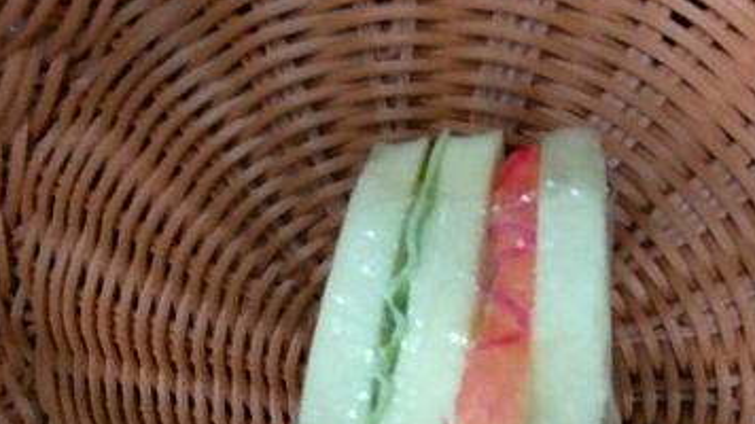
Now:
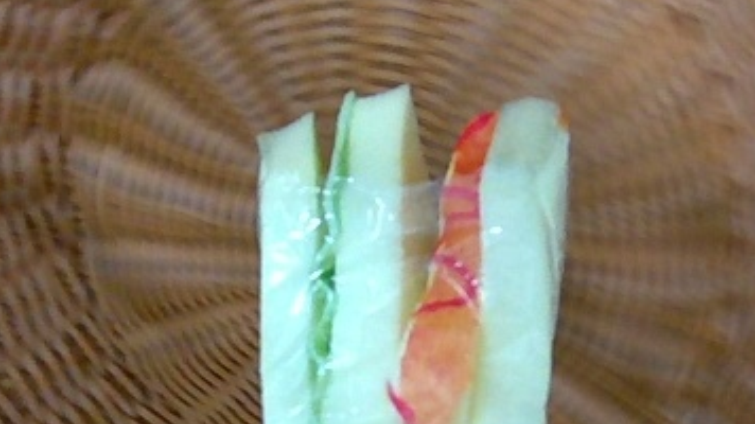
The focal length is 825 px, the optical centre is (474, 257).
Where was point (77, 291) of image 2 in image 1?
[23, 414]
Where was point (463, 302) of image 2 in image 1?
moved
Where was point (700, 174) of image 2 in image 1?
out of view
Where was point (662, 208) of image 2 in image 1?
out of view
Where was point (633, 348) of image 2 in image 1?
out of view
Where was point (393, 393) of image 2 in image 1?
moved
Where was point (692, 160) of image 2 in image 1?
out of view
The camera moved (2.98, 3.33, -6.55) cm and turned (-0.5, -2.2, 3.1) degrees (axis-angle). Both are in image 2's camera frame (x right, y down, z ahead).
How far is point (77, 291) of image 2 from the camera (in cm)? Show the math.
Same point in image 1: (23, 414)
Lens distortion: small
Without the rotation = (23, 414) rotated by (0.5, 2.2, -3.1) degrees = (73, 426)
Disparity in y = 426 - 291 = 135 px
Pixels from centre = 426 - 257 = 169 px
Depth = (focal length * move down - pixels from centre * move ahead) / disparity = (825 * 3.33 - 169 * (-6.55)) / 135 = (2747.25 - (-1106.95)) / 135 = 3854.2 / 135 = 28.5 cm
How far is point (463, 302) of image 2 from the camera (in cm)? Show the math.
Same point in image 1: it moved, so can't triangulate
Estimated depth ≈ 12.6 cm
